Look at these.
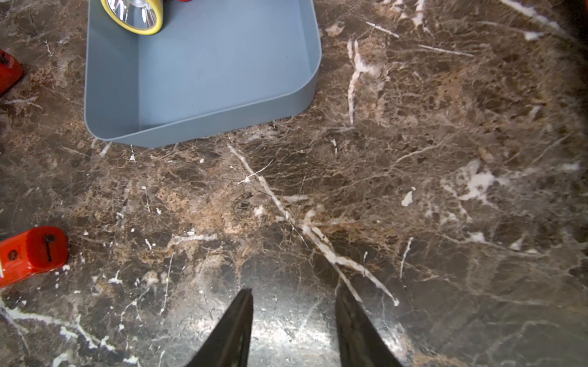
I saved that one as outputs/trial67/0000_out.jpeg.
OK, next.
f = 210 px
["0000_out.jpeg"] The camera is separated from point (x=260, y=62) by 18.6 cm.
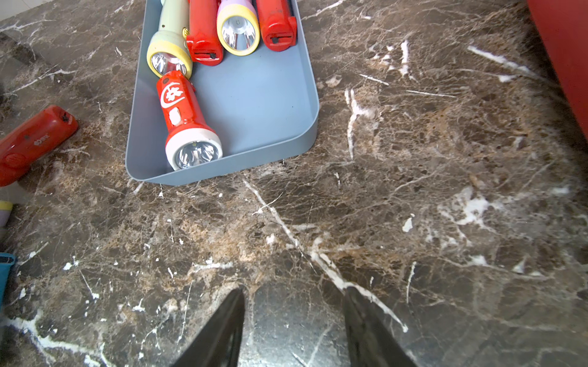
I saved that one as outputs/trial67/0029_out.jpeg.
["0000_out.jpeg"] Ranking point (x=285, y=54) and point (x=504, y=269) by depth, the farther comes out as point (x=285, y=54).
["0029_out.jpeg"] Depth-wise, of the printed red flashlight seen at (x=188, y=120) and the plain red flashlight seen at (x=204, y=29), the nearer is the printed red flashlight.
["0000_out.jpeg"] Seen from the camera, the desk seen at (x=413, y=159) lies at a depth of 15.4 cm.
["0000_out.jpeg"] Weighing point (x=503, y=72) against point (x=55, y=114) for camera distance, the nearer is point (x=503, y=72).
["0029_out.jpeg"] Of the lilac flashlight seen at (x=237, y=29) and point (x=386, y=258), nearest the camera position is point (x=386, y=258).
